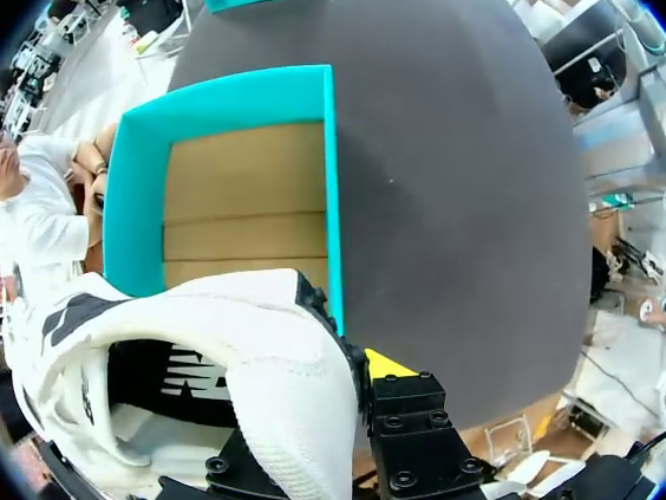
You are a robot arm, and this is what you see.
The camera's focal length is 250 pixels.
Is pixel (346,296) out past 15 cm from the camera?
Yes.
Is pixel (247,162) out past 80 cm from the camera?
No.
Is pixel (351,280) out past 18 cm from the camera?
Yes.
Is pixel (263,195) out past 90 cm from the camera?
No.
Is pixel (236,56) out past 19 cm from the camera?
Yes.
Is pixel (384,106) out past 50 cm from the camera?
No.
